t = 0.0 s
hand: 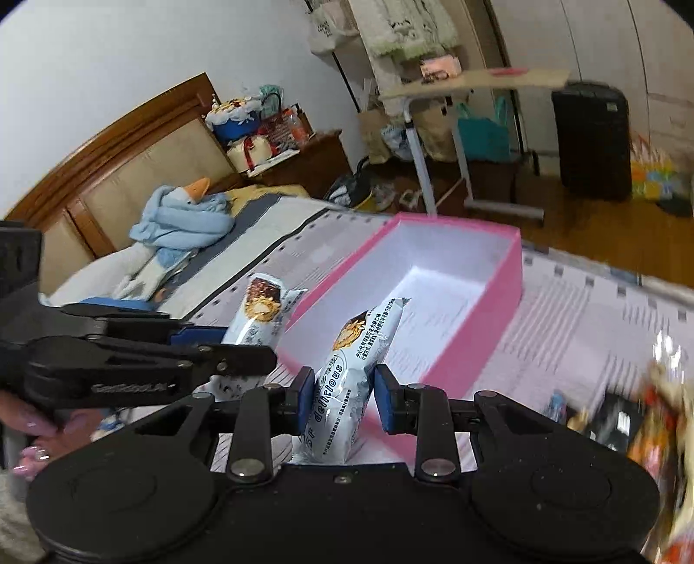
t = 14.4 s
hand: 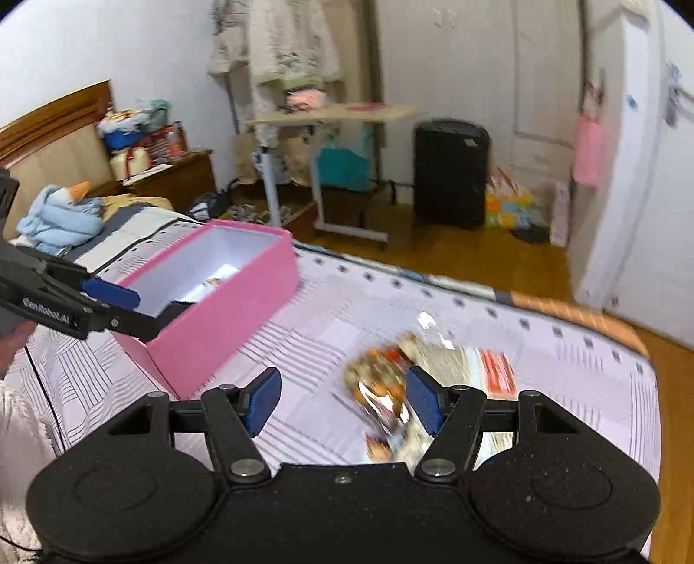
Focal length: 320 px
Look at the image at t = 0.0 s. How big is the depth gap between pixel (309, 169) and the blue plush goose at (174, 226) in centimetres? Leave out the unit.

35.6

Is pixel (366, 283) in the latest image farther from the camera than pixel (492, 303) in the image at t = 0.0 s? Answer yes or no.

Yes

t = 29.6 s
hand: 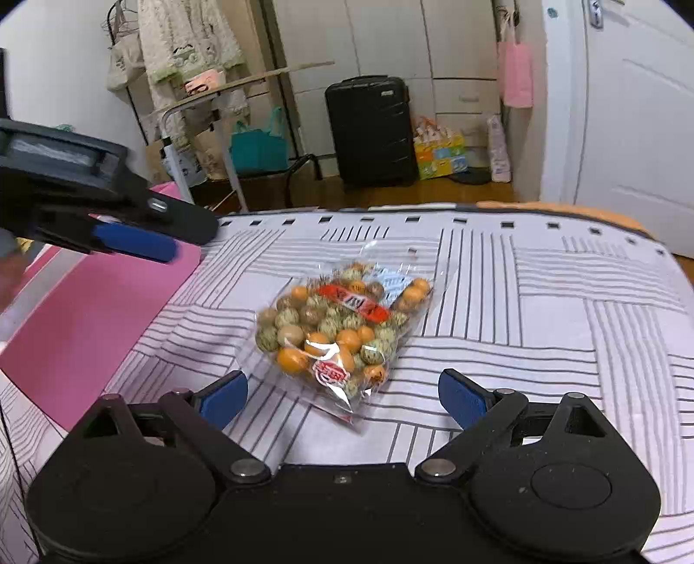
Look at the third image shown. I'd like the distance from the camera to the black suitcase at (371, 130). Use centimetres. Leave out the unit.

129.7

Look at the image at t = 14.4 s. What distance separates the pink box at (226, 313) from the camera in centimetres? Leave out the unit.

40.9

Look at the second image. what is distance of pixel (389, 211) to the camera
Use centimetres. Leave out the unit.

175.4

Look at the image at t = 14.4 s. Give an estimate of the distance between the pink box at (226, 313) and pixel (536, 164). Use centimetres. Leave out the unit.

166.9

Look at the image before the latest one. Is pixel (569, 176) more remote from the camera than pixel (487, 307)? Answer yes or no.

Yes

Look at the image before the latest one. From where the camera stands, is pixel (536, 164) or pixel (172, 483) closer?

pixel (172, 483)

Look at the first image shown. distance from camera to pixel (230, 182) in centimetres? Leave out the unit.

127.3

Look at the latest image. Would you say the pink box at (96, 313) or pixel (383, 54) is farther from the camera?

pixel (383, 54)

